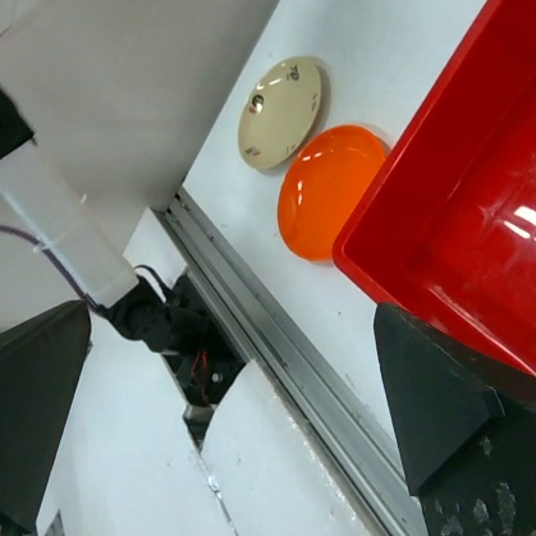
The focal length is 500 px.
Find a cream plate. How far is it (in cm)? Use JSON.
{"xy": [282, 109], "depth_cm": 65.3}
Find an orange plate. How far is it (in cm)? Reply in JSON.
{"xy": [335, 166], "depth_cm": 54.9}
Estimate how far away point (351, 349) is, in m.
0.483
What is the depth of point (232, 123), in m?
0.747
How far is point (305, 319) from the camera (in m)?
0.539
